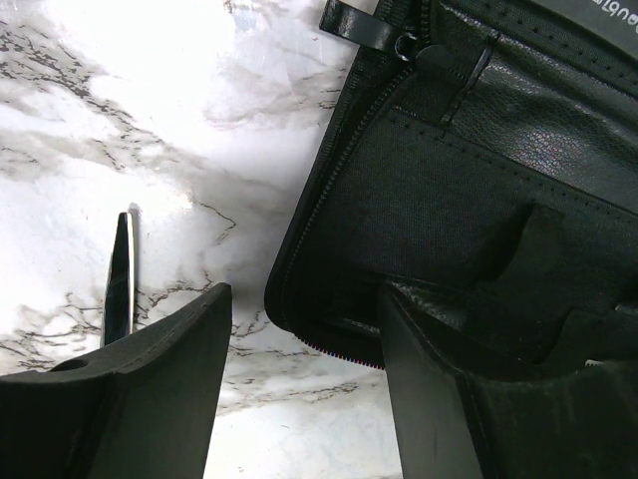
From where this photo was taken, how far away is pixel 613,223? Pixel 613,223 sits about 147 millimeters away.
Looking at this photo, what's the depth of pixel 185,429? Estimated at 98 millimeters.
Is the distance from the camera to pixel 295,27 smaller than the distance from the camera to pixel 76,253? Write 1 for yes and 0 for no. 1
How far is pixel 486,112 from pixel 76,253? ~151 millimeters
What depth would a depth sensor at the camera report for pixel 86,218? The camera is 135 millimeters from pixel 86,218.
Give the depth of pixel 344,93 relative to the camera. Its depth is about 123 millimeters.
